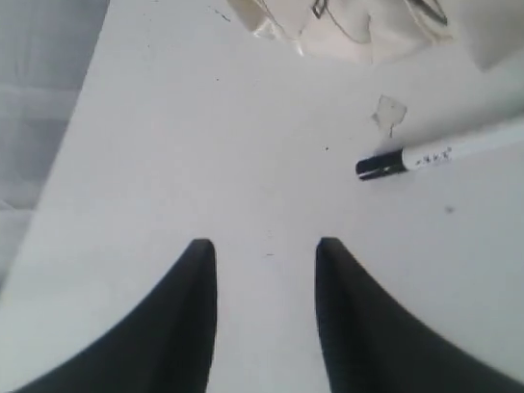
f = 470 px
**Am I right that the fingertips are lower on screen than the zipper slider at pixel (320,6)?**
Yes.

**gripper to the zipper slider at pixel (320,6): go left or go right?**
Right.

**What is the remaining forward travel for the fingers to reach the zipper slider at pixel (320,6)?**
17 cm.

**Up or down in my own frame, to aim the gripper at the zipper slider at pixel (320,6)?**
Up.

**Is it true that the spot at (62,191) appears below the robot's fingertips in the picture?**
No.

